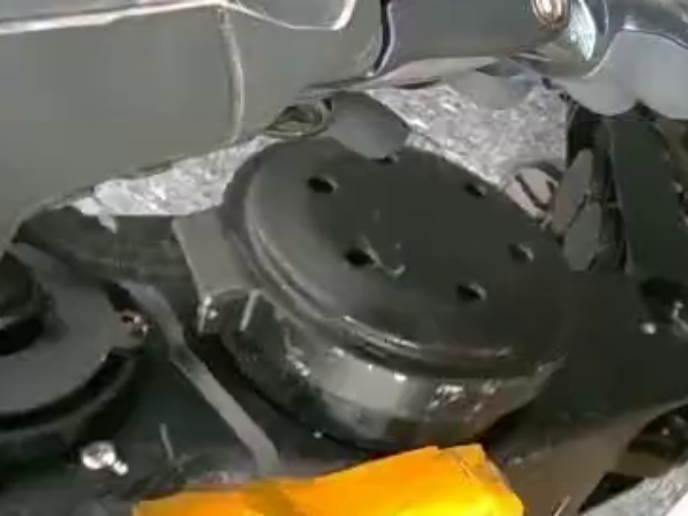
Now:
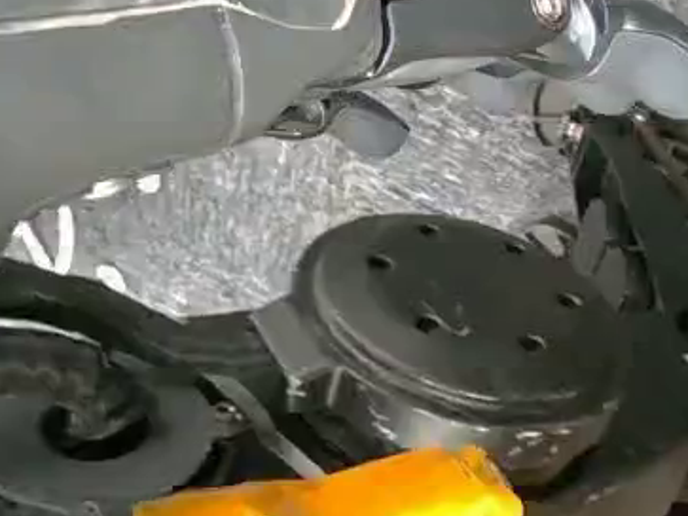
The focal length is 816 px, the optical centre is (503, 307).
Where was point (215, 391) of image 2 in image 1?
[126, 299]
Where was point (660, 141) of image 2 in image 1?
hidden
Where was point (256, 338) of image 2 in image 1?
[175, 249]
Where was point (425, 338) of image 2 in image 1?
[355, 273]
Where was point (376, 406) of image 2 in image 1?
[291, 338]
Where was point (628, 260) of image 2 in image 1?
[604, 217]
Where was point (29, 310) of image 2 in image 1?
out of view
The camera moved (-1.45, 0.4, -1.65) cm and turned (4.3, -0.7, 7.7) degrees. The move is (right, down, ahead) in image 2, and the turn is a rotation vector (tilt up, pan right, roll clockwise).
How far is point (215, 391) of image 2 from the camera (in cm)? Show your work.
Match in image 1: (126, 299)
Lens distortion: small
Corrected for the turn = (126, 299) rotated by (-4.3, 0.7, -7.7) degrees = (143, 410)
Parallax in x = 143 − 215 = -72 px
Pixels from centre = 143 − 503 = -360 px
Depth = (focal length × move right − pixels from centre × move ahead) / parallax = (816 × (-1.45) − (-360) × (-1.65)) / (-72) = (-1183.2 − 594) / (-72) = -1777.2 / (-72) = 24.7 cm
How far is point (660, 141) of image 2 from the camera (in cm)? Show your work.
Match in image 1: hidden, so can't triangulate
Depth ≈ 68.7 cm
